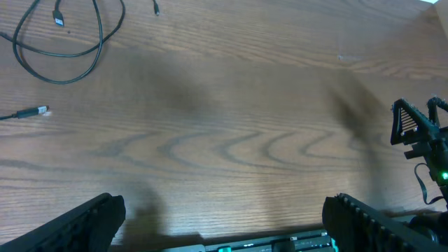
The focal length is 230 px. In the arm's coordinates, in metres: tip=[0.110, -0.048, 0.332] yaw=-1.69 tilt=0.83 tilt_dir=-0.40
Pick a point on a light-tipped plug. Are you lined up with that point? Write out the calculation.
Light-tipped plug: pixel (35, 113)
Going straight down, the gripper lands at: (169, 203)
Offset right in the image ~ -0.237 m
Offset up in the image ~ 0.144 m
Image right, in the arm's axes = (cos(yaw), sin(yaw)) = (cos(-1.69), sin(-1.69)) = (-0.119, -0.993)
Image up, in the arm's axes = (-sin(yaw), cos(yaw)) = (0.993, -0.119)
Move = offset right * image right + offset up * image up = -0.237 * (-0.119, -0.993) + 0.144 * (0.993, -0.119) = (0.171, 0.218) m
Target = tip + move = (0.110, -0.048) + (0.171, 0.218) = (0.281, 0.170) m
Distance to move = sqrt(0.171**2 + 0.218**2) = 0.277 m
Lined up (within 0.02 m)? 0.277 >= 0.02, so no
